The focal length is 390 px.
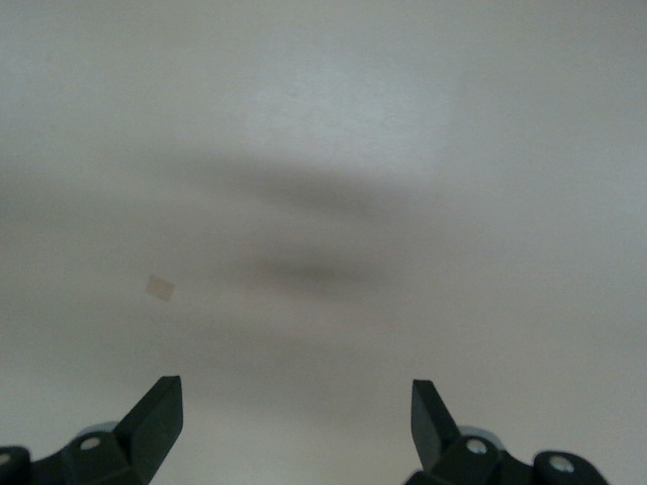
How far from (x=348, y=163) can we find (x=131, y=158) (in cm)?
22.8

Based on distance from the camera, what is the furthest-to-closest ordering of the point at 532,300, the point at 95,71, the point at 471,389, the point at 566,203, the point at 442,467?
the point at 471,389 > the point at 532,300 > the point at 566,203 > the point at 95,71 > the point at 442,467

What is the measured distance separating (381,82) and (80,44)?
301mm

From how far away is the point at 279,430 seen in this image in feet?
1.609

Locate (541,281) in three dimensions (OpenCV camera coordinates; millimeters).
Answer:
(242, 42, 437)

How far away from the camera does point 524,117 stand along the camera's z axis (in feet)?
1.294

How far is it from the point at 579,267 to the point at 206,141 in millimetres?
428

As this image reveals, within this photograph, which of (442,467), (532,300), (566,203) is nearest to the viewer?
(442,467)

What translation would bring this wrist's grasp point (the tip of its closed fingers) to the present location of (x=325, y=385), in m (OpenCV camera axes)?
(0.010, 0.112, 0.309)

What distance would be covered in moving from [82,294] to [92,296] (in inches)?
0.46

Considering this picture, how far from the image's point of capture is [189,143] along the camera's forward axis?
406 mm

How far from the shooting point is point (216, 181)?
16.33 inches

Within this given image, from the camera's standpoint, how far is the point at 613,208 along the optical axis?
41.6 centimetres

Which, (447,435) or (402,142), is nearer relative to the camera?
(447,435)

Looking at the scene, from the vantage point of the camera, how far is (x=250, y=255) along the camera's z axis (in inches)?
17.10

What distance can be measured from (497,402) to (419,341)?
0.433 ft

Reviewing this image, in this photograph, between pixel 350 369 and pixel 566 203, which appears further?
pixel 350 369

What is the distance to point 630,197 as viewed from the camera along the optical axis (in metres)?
0.413

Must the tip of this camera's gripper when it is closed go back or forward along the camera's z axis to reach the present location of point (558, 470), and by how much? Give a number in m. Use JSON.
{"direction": "back", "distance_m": 0.071}

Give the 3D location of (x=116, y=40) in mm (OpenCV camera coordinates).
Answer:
(-207, -201, 383)

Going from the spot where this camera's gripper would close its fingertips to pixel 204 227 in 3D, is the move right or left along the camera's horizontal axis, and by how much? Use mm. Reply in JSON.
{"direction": "left", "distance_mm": 122}

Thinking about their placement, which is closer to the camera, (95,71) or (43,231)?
(95,71)

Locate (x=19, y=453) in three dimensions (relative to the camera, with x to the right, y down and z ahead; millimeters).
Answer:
(-84, 57, 107)

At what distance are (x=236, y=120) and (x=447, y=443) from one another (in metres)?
0.364

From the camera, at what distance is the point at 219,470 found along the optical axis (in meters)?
0.507

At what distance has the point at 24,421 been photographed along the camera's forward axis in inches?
19.40

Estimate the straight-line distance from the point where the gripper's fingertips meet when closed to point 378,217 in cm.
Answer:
28.1
